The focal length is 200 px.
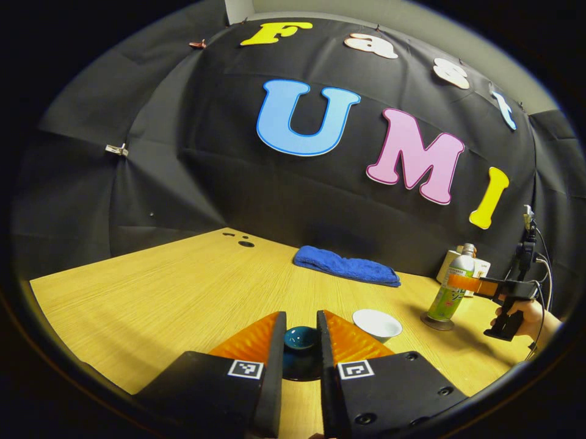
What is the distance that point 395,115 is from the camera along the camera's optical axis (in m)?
0.589

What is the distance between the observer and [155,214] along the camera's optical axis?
61.4cm

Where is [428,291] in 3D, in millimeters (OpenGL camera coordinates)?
(476, -291, -533)

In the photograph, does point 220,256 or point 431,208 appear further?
point 431,208

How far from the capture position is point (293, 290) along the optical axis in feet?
1.318

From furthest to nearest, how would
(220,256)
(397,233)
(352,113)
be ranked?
(397,233), (352,113), (220,256)

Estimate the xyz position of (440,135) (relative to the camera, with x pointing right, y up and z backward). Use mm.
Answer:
(595, 405, -569)

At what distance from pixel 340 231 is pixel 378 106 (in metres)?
0.592

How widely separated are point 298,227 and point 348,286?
340 millimetres

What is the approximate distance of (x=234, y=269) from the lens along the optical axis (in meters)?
0.429

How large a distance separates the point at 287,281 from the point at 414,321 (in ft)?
1.028

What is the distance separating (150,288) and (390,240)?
2.520 ft

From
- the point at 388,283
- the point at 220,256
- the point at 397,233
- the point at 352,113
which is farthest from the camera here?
the point at 397,233

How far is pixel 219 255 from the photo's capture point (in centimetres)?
49.4

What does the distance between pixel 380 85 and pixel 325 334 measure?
913 mm

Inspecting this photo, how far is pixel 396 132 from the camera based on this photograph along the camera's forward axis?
606 millimetres

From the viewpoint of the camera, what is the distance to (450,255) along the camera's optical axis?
0.655 meters

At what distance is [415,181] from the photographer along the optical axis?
2.084ft

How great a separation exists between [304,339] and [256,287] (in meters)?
0.283

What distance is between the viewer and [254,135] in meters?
0.642

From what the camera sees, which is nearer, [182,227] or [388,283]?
[388,283]

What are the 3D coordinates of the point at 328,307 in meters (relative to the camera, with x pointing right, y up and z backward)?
(0.066, -0.197, -0.349)

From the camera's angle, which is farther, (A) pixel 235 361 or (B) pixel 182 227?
(B) pixel 182 227
